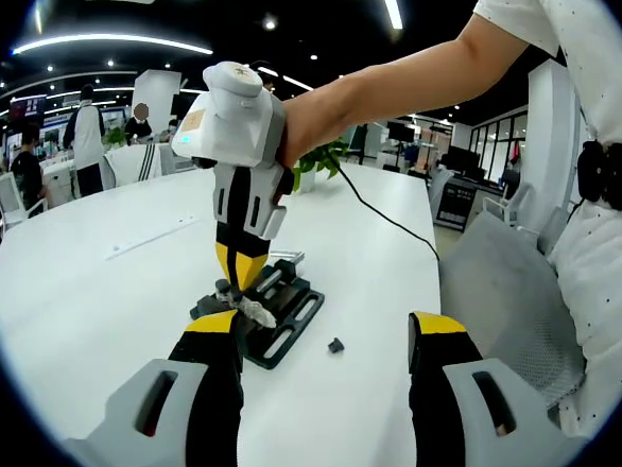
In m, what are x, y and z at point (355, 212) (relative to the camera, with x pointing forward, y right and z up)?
(0.722, 0.144, 0.067)

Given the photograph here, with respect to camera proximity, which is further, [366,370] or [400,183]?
[400,183]

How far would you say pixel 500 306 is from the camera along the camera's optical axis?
0.219 metres

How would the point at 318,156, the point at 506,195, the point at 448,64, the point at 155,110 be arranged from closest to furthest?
the point at 448,64 < the point at 318,156 < the point at 506,195 < the point at 155,110

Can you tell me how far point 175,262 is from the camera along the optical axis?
0.360m

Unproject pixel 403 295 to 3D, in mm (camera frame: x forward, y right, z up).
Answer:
(352, 157, -108)

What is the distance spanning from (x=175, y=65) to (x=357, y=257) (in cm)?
600.2

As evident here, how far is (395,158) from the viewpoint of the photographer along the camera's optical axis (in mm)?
4825

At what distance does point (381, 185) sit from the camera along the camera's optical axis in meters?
1.175

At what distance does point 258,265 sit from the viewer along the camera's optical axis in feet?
0.707

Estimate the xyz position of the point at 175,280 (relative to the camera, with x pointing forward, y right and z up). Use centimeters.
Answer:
(31.7, -22.3, -8.1)

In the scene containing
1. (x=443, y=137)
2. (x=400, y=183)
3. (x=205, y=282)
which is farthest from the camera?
(x=443, y=137)

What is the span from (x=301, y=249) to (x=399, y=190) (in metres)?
0.839

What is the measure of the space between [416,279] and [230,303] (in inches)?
13.31

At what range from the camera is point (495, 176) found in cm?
350.4

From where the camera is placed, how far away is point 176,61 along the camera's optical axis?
327.7 cm

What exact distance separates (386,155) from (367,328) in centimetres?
534.9

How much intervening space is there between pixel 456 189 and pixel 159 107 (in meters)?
6.140

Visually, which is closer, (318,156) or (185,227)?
(185,227)

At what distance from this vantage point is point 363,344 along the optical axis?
25.8 centimetres

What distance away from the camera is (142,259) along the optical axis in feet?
1.132

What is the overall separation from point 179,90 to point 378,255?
20.138 feet

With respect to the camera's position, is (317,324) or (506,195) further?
(506,195)
